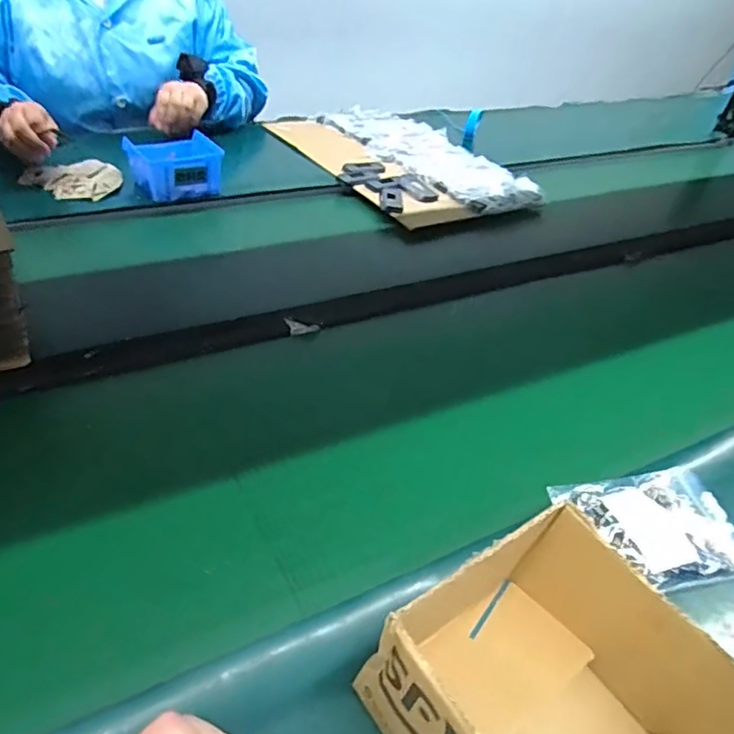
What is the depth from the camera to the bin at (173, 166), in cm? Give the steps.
Opposite edges: (122, 150), (224, 150)
True span across the line of sight ≈ 16.0 cm
Span in the image = 224 - 122 = 102 px
Focal length ≈ 560 px
Depth = focal length * true span / span in the image = 560 * 16.0 / 102 = 87.8 cm
